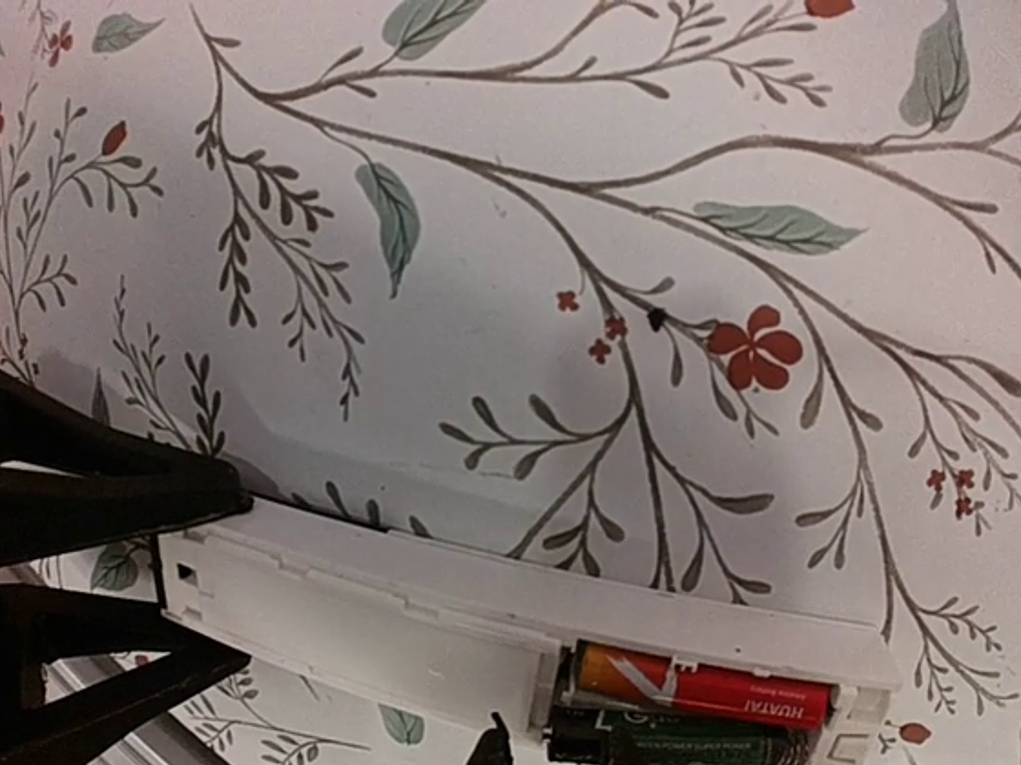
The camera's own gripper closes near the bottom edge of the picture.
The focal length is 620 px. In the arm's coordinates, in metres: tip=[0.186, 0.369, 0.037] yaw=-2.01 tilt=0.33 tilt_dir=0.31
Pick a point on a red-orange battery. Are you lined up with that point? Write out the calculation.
Red-orange battery: at (639, 678)
Where the gripper would land: (565, 722)
Gap right in the image ~ 0.013 m
Gap up in the image ~ 0.010 m
Image right, in the arm's axes = (cos(yaw), sin(yaw)) = (cos(-2.01), sin(-2.01)) = (-0.425, -0.905)
Image up, in the arm's axes = (-sin(yaw), cos(yaw)) = (0.905, -0.425)
Move = gap right * image right + gap up * image up = 0.013 * (-0.425, -0.905) + 0.010 * (0.905, -0.425) = (0.004, -0.016) m
New position = tip + move = (0.186, 0.369) + (0.004, -0.016) = (0.190, 0.353) m
Length of the move = sqrt(0.004**2 + (-0.016)**2) = 0.016 m
Lined up (within 0.02 m)? 0.016 < 0.02, so yes
